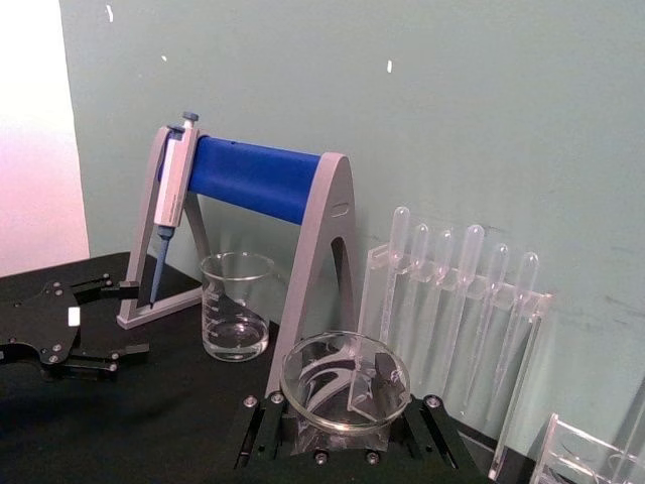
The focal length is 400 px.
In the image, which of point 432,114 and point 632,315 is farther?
point 432,114

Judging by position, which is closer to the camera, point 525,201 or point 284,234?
point 525,201

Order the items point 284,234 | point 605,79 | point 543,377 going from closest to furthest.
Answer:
point 605,79
point 543,377
point 284,234

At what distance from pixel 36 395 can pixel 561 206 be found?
21.44 inches

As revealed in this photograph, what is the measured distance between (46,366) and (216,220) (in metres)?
0.38

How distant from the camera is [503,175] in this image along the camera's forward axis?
1.159 ft

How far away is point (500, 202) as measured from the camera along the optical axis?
36.0 cm

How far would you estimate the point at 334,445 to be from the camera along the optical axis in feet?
0.42

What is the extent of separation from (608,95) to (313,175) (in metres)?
0.24

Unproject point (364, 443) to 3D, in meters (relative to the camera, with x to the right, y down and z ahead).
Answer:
(0.015, 0.066, 0.130)

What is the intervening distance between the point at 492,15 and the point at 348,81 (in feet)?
0.51

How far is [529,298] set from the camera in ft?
1.03

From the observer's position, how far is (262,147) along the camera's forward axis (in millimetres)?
419

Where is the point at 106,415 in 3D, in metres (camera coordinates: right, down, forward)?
(-0.215, 0.175, 0.396)

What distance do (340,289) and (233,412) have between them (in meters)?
0.17

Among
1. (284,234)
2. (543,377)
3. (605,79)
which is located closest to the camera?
(605,79)

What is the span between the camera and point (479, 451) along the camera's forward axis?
381 millimetres

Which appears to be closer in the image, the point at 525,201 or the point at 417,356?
the point at 525,201

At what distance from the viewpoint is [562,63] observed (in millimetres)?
308

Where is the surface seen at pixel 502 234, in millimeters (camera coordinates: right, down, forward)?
(168, -7, 365)

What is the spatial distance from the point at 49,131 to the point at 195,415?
809mm

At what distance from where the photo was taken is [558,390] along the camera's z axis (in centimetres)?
36.2

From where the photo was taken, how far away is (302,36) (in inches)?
18.22
